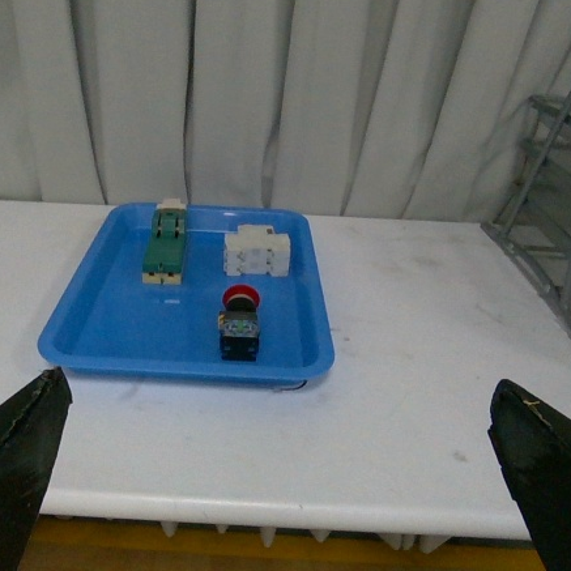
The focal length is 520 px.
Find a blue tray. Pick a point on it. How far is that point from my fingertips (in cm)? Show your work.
Where the fingertips would meet: at (269, 374), depth ≈ 10.2 cm
Blue tray: at (107, 329), depth ≈ 51.9 cm
Forward = object depth − fingertip depth = 51.9 − 10.2 = 41.7 cm
Right of the fingertips ≈ -12.5 cm
Down from the fingertips ≈ 4.3 cm
Distance = √(forward² + right² + down²) = √(41.7² + (-12.5)² + 4.3²) = 43.7 cm
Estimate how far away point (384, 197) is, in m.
0.732
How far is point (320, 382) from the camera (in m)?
0.467
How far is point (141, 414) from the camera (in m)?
0.428
